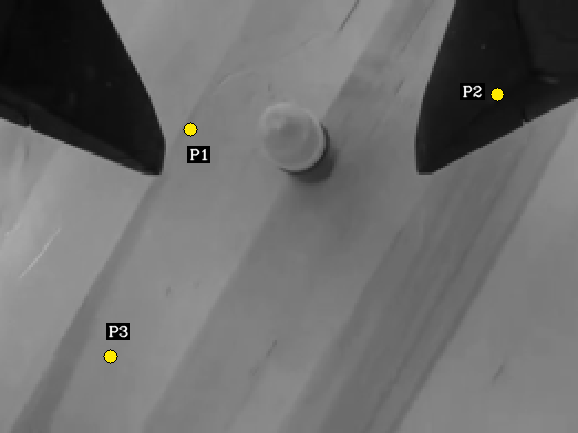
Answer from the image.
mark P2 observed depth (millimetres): 63
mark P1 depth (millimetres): 152
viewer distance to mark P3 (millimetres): 156
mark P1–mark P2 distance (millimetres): 115
